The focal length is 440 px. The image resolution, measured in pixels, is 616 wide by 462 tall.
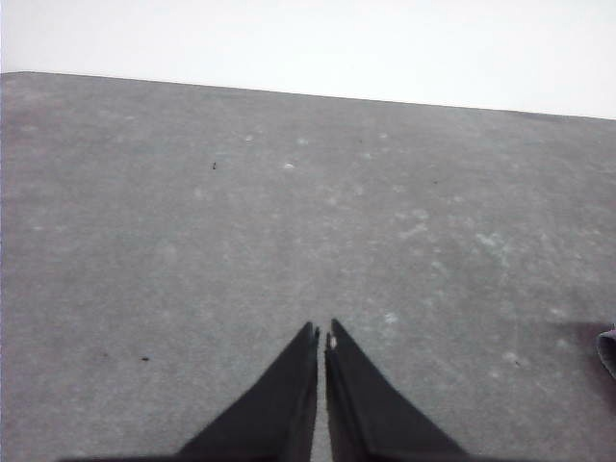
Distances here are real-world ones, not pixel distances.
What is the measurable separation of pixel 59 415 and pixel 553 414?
26.0 cm

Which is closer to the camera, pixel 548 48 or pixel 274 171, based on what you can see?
pixel 274 171

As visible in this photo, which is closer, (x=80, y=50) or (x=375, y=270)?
(x=375, y=270)

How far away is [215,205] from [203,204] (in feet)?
0.03

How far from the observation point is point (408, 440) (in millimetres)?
72

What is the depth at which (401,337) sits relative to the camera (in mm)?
282

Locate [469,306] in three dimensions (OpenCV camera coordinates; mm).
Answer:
(106, 54, 314)

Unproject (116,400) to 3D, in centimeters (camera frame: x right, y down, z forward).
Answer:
(-10.4, 8.7, 22.5)

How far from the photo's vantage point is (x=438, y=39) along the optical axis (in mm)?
658

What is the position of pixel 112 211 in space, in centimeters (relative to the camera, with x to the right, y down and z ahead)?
(-17.5, -1.6, 36.9)

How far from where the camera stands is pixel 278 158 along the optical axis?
1.617 ft

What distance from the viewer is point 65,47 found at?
645mm

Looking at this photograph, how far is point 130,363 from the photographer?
245mm

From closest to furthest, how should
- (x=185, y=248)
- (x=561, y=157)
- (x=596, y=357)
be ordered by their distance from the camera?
(x=596, y=357)
(x=185, y=248)
(x=561, y=157)

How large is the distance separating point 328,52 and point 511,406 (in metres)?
0.56

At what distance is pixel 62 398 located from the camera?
222mm

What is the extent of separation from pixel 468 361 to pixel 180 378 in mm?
170

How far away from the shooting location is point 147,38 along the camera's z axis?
2.107 ft

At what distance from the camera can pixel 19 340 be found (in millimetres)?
250

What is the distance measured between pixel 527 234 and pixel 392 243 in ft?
0.44

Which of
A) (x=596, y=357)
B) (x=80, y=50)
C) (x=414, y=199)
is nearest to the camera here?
(x=596, y=357)

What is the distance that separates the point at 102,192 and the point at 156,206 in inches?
2.16

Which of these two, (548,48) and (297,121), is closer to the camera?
(297,121)
